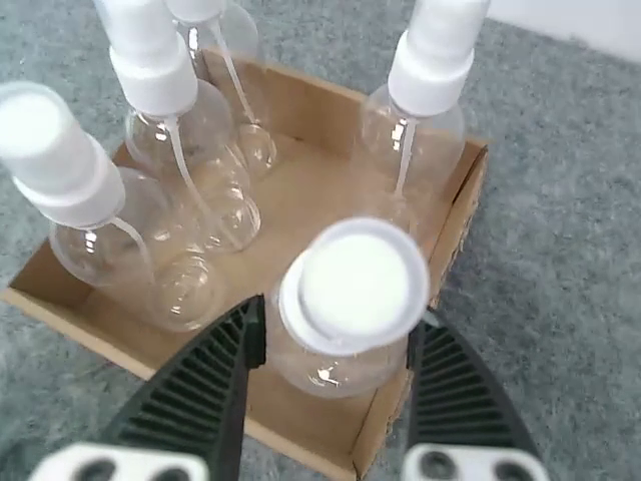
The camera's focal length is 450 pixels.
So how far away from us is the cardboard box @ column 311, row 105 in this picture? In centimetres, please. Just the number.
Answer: 26.3
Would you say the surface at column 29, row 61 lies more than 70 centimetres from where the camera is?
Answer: no
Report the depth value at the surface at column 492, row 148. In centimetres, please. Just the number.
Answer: 29.2
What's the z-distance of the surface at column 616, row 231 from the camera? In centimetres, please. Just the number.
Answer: 26.2
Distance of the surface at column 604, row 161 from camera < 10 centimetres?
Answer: no
